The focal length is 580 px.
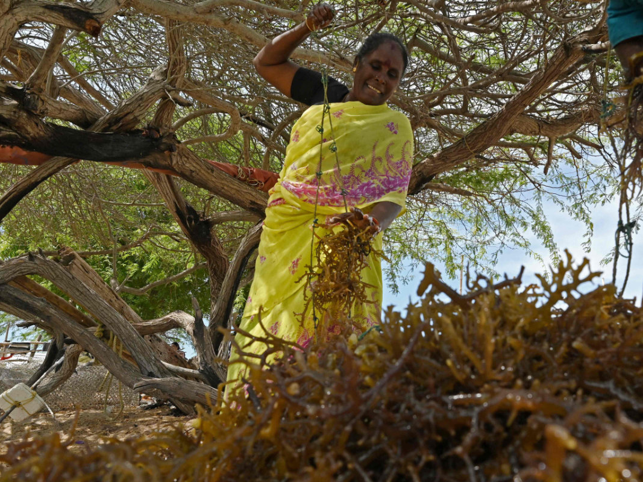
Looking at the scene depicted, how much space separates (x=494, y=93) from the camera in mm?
6068

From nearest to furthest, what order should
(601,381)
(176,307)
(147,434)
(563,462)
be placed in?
(563,462), (601,381), (147,434), (176,307)

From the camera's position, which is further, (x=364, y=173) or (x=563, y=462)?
(x=364, y=173)

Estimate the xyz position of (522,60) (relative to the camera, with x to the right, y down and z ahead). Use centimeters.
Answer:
(178, -159, 511)

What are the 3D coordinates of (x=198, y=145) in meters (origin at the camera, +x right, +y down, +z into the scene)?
(-1.48, -1.15, 7.01)

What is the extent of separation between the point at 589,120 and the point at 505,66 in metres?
1.00

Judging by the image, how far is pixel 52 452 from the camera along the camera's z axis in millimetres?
698

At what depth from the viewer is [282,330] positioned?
228cm

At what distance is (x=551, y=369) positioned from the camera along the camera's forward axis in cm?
74

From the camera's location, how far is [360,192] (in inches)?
95.3

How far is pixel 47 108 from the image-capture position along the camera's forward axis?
3.83 metres

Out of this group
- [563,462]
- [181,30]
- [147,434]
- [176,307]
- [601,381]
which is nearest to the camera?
[563,462]

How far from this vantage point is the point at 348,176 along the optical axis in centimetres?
245

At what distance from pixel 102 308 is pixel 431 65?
3935 mm

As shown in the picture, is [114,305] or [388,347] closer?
[388,347]

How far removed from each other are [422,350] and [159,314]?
13.6 meters

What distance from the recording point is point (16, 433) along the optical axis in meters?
4.87

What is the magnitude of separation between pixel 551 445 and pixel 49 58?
12.8 feet

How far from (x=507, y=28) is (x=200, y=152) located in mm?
3746

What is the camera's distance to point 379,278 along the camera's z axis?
242 centimetres

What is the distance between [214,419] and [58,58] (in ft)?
16.7

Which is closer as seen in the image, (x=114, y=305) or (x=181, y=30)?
(x=181, y=30)

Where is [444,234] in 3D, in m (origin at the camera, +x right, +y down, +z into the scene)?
(1.99, -0.10, 9.38)
